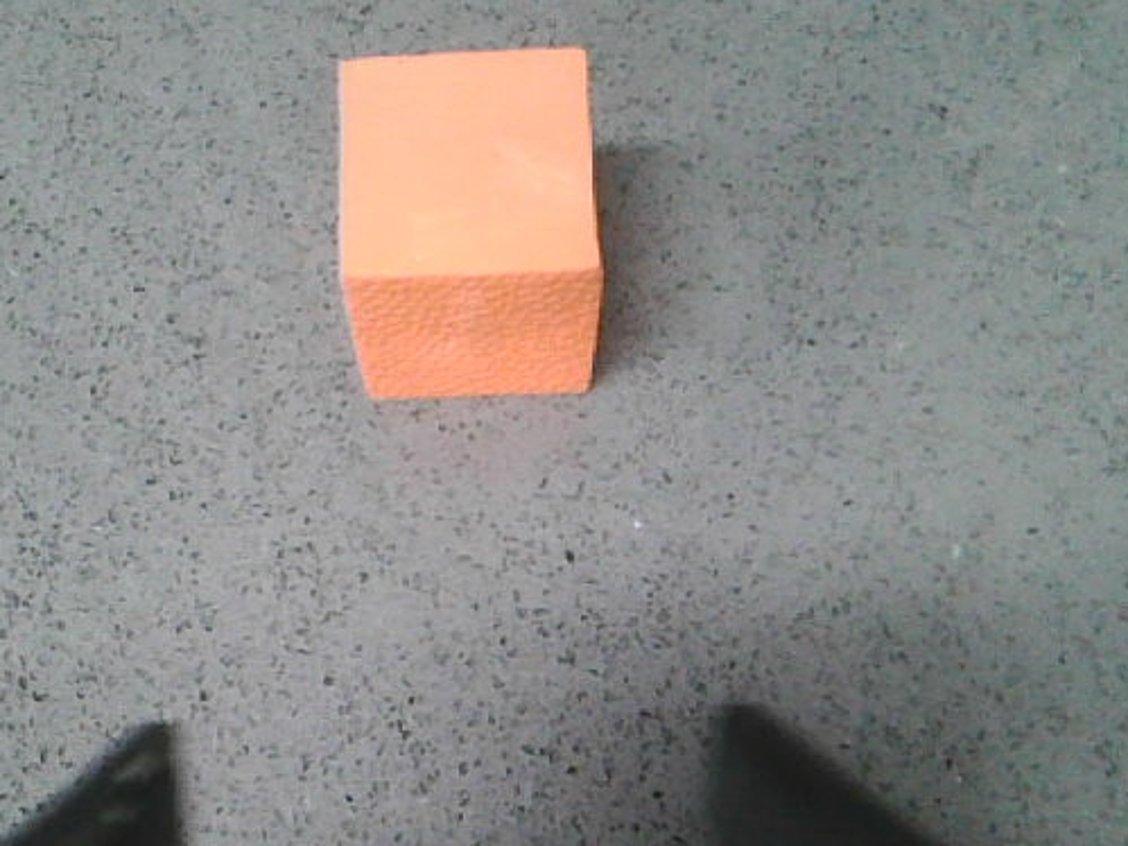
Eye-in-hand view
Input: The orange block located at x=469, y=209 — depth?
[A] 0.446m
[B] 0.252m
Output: B
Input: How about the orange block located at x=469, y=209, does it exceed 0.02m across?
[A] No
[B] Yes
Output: B
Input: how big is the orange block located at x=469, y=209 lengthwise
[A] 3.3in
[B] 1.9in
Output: A
